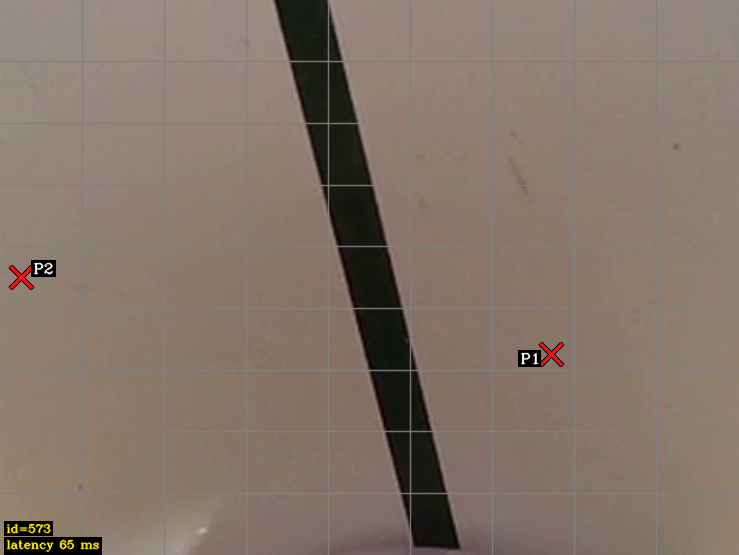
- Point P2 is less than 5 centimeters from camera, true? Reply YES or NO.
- NO
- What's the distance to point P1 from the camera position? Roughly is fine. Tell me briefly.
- About 8 centimeters from the camera.
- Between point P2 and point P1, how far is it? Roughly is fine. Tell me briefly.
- I'd say 4 centimeters.
